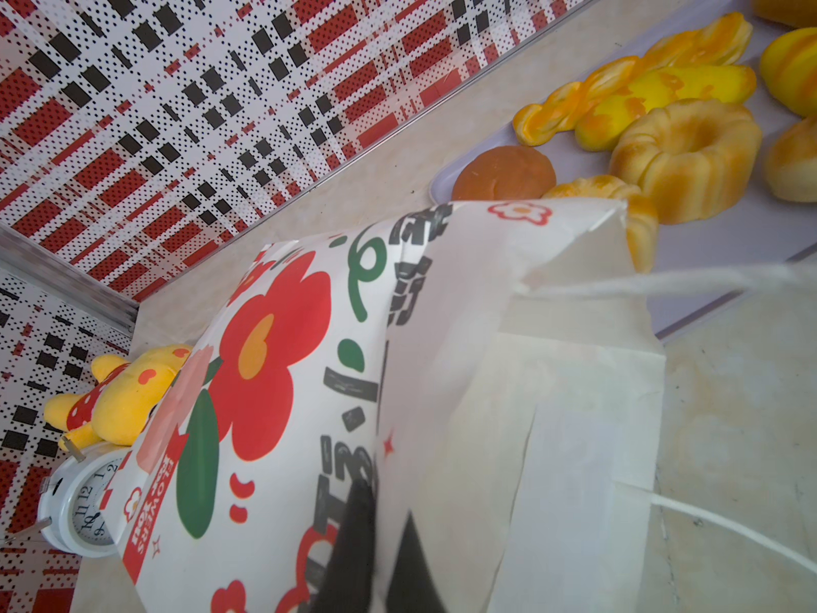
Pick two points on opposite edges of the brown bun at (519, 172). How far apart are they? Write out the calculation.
Actual span ≈ 8.1 cm
Edges: (460, 174), (554, 171)
Apparent span = √((554 − 460)² + (174 − 171)²) = 94 px
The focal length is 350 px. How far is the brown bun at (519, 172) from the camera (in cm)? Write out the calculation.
Depth = focal length × actual span / apparent span = 350 × 8.1 / 94 = 30.2 cm
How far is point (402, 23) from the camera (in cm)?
47.3
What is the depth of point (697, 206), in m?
0.25
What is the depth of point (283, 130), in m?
0.52
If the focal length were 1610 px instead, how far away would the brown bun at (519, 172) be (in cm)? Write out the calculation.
Depth = focal length × actual span / apparent span = 1610 × 8.1 / 94 = 138.7 cm
